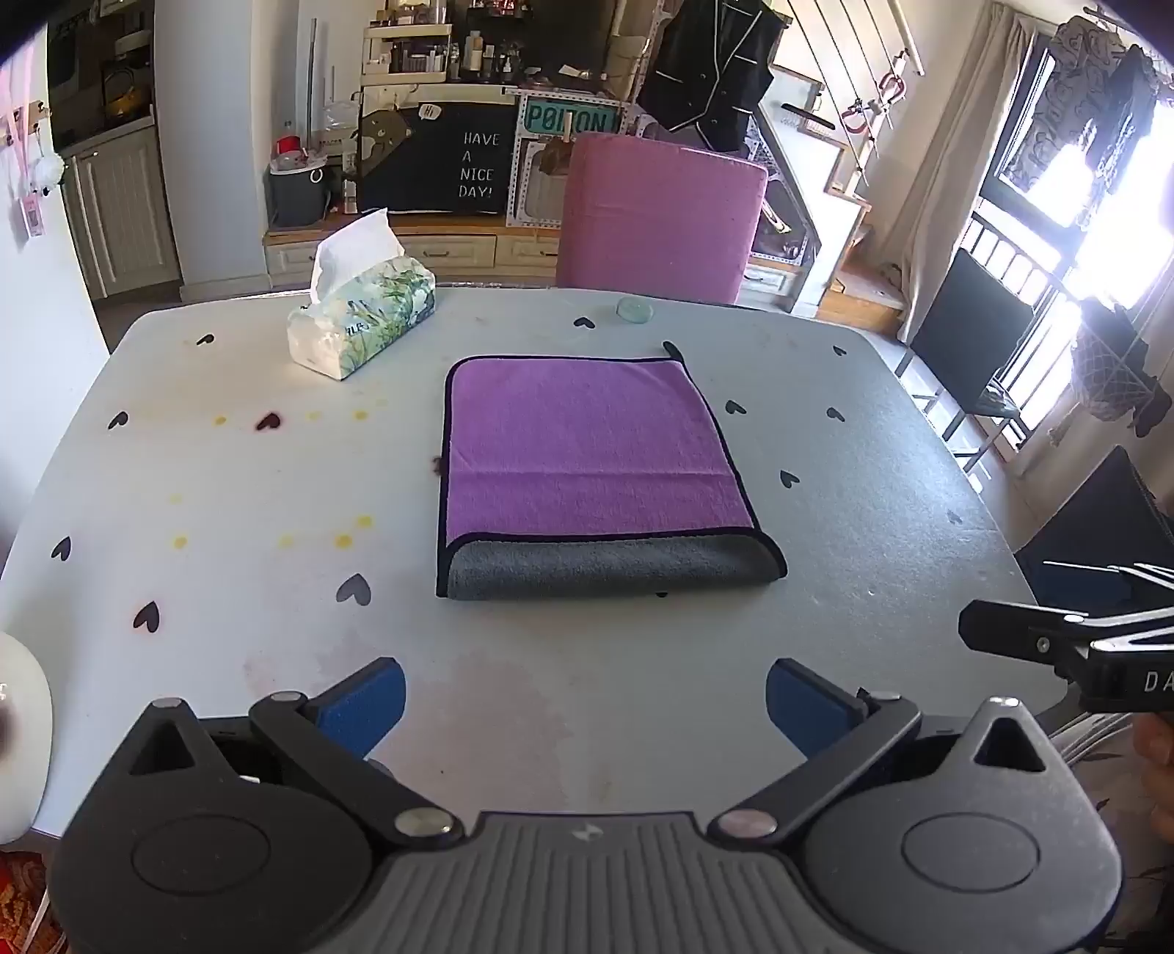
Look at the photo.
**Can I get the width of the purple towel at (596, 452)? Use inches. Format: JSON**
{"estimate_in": 11.3}

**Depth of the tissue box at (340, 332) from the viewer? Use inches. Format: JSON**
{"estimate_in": 19.3}

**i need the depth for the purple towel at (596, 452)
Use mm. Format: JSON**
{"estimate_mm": 522}

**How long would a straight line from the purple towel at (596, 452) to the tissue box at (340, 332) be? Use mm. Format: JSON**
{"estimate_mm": 291}

